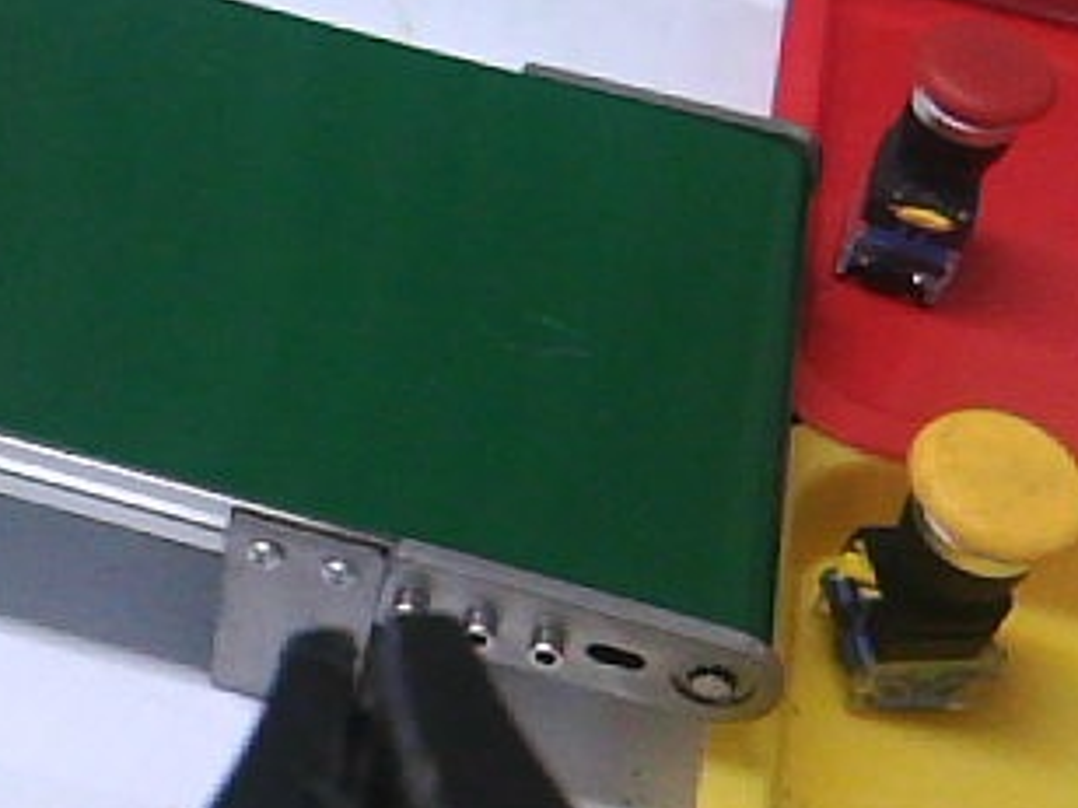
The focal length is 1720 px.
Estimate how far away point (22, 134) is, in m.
0.408
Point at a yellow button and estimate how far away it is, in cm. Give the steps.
Position in the image: (999, 487)
Opposite edges: (960, 411), (1034, 558)
Size in pixels = sqrt((1034 - 960)^2 + (558 - 411)^2) = 165 px
Actual size ≈ 3.6 cm
Distance = focal length * actual size / size in pixels = 1720 * 3.6 / 165 = 37.5 cm
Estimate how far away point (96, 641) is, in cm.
40.2
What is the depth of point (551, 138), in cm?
43.0
